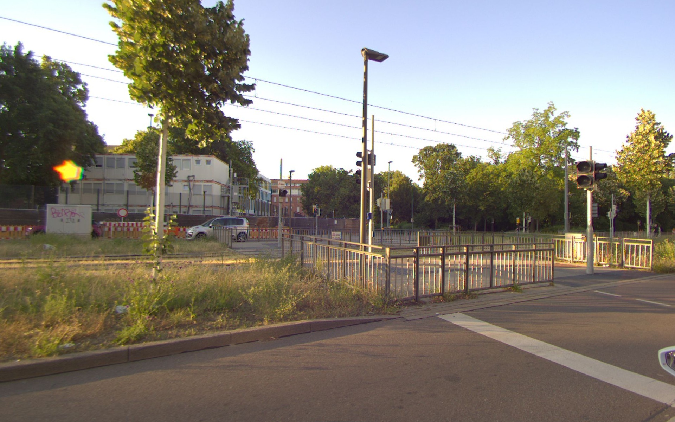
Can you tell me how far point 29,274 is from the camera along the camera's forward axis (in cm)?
718

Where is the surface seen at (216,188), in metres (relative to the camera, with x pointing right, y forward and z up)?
(-14.79, 41.50, 2.85)

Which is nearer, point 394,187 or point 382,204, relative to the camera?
point 382,204

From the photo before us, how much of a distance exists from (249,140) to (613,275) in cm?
6346

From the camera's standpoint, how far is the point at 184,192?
39.4m

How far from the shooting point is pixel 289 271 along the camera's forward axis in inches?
291

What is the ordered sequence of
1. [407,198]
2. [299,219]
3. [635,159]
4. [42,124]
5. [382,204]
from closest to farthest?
[635,159] → [382,204] → [42,124] → [299,219] → [407,198]

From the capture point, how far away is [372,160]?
10994mm

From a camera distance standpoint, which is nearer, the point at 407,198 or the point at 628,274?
the point at 628,274

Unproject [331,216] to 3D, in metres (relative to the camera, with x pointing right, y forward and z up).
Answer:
(-1.08, 45.30, -0.33)

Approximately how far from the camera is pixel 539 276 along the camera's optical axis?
859 cm

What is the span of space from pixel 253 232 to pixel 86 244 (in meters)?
9.81

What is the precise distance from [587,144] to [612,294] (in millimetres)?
4890

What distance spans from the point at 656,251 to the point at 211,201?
3784cm

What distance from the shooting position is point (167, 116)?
602 centimetres

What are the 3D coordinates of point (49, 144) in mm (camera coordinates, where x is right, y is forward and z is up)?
(-26119, 31080, 5931)

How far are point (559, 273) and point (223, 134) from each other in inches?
350

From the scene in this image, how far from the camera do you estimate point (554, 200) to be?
53.5 m

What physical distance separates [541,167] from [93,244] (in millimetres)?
67225

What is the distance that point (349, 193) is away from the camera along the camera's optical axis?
48.1m

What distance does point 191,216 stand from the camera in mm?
32900

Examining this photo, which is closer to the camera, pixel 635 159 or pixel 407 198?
pixel 635 159

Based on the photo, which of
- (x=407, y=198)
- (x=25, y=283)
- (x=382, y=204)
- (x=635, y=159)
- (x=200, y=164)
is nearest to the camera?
(x=25, y=283)
